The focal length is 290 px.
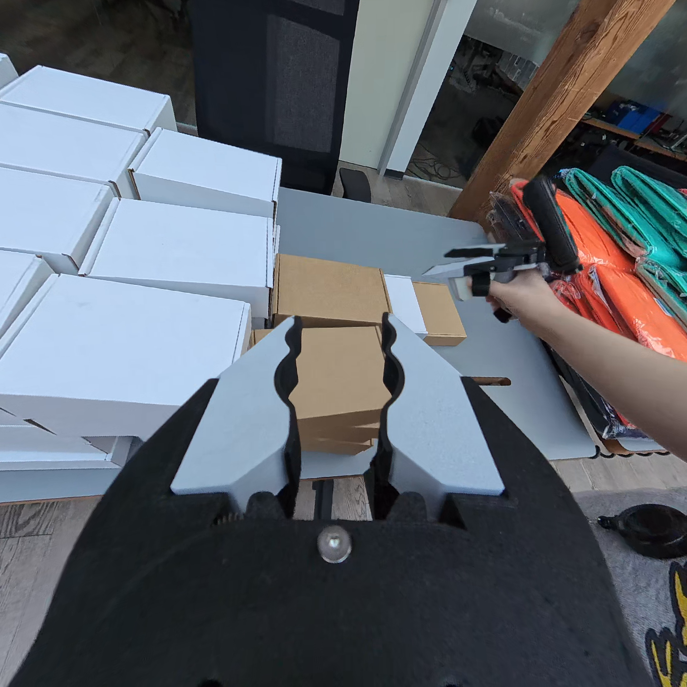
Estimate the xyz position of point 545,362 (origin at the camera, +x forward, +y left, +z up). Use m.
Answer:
(0.716, -0.502, -0.047)

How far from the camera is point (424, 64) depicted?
1.904 meters

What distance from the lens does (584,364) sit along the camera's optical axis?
1.138 ft

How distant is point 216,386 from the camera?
9.0 centimetres

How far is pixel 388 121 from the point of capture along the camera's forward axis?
2244 mm

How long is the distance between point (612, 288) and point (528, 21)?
235.7 cm

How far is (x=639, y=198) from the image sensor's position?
80.1 centimetres

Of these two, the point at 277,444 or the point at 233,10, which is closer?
the point at 277,444

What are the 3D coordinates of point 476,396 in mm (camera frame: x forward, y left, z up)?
(86, -40, -16)

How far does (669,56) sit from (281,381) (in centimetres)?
368.3

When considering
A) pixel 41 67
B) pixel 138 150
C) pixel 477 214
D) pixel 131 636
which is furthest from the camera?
pixel 477 214

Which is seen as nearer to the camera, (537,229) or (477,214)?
(537,229)

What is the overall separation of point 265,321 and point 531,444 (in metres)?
0.298

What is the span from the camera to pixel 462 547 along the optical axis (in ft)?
0.163

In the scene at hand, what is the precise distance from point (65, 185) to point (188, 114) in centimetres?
273.0

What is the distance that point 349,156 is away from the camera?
2.441 metres

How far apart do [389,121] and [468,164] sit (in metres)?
1.319

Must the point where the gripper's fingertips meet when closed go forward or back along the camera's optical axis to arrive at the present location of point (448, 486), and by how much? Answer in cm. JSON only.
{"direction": "back", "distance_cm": 9.0}

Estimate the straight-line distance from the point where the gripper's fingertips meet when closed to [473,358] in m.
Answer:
0.593

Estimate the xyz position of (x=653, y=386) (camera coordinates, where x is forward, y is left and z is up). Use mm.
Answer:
(294, -317, -44)

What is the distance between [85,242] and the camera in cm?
26.3

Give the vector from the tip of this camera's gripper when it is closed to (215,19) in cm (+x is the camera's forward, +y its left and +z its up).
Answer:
(63.1, 34.7, 86.8)

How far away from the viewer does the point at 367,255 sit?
29.64 inches

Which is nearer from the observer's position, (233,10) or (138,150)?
(138,150)

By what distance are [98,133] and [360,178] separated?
80.2 centimetres

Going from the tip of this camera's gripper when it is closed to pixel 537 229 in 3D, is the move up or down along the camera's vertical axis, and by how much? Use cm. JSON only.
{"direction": "up", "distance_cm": 29.4}

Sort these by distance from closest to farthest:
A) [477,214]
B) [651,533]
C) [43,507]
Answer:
[651,533], [43,507], [477,214]
